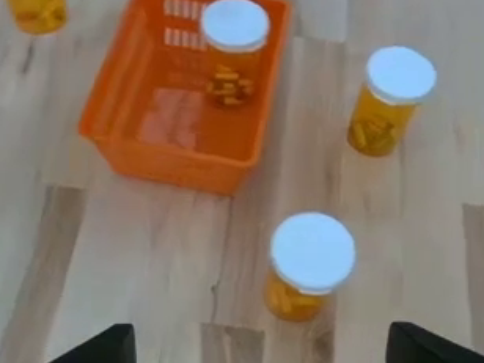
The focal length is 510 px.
> Would a coin placed midway between the white cap at (313, 250) and the pill bottle at (399, 82) be on the left of the pill bottle at (399, 82) in the photo?
yes
> Sweeping your eyes across the image from right to left, which do you reach first, the white cap at (313, 250) or the pill bottle at (399, 82)?
the pill bottle
